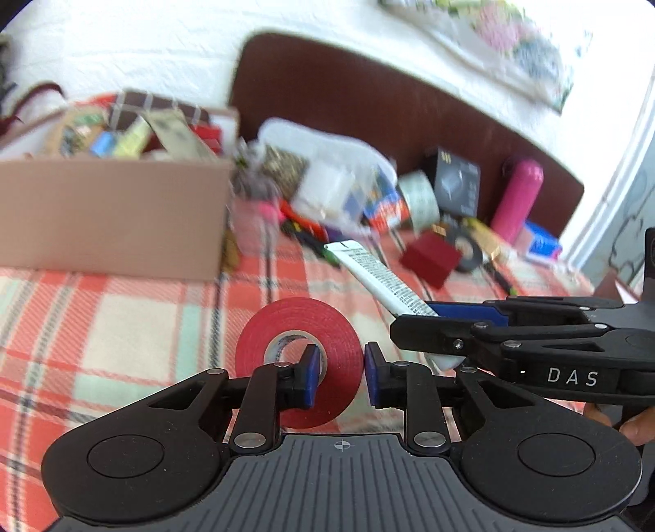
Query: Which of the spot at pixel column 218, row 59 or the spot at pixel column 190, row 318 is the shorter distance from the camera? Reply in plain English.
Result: The spot at pixel column 190, row 318, by the look of it.
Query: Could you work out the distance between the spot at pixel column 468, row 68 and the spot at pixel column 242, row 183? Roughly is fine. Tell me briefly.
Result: Just about 44 cm.
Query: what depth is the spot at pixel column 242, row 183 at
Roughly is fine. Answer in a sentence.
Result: It's 37 cm away.
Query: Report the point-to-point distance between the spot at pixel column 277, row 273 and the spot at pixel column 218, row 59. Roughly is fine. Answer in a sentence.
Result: My estimate is 34 cm.
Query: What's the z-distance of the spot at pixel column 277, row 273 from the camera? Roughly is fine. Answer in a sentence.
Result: Its depth is about 31 cm.
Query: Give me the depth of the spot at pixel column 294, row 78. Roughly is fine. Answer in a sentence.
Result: The depth is 38 cm.
